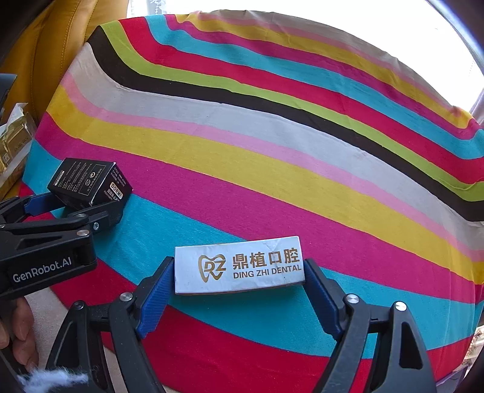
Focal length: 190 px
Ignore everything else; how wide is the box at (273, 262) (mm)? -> Around 29 mm across.
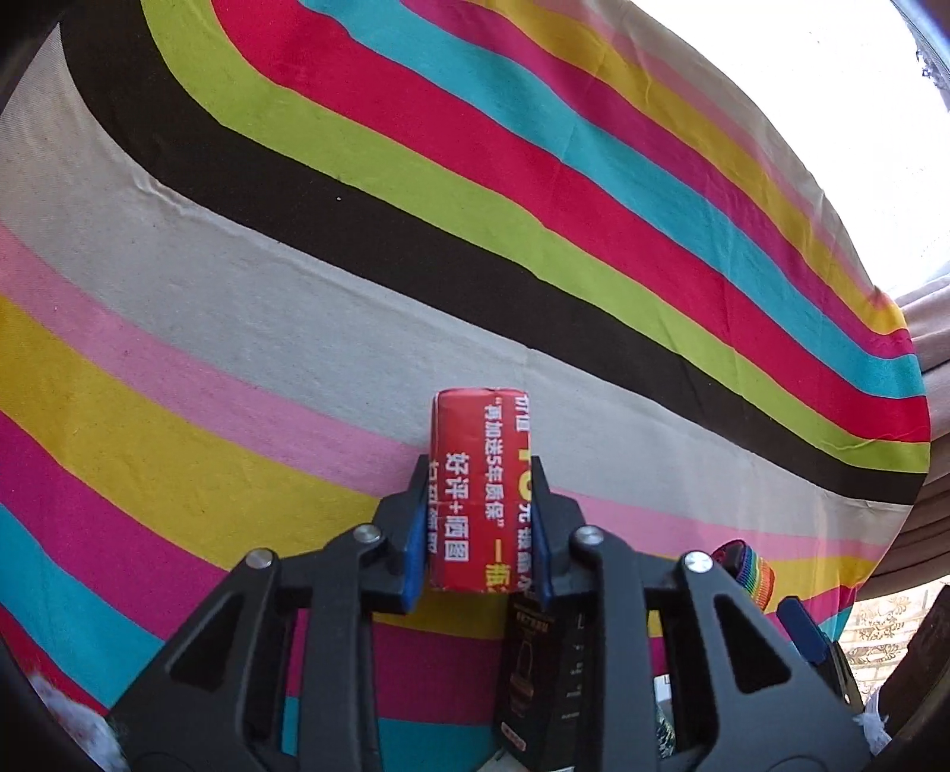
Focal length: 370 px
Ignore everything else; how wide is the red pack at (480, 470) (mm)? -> Around 27 mm across.
